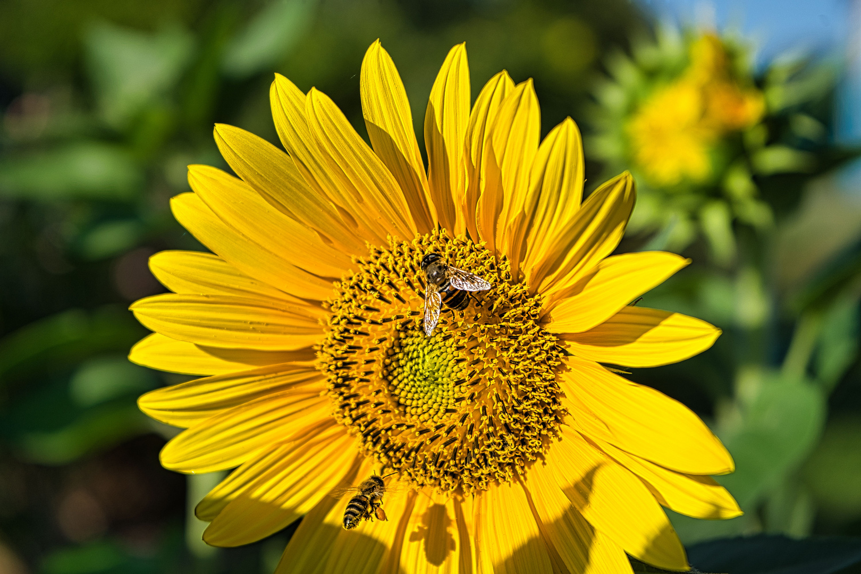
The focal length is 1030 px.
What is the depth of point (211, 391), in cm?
23.2
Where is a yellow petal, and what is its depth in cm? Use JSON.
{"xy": [516, 166], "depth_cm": 20.7}
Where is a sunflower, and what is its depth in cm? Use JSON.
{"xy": [689, 137], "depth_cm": 29.3}
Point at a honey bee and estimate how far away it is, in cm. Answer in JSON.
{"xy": [446, 288], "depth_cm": 22.2}
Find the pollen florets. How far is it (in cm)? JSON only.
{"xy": [442, 372], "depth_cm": 23.8}
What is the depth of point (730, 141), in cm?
28.8
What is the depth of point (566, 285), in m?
0.211
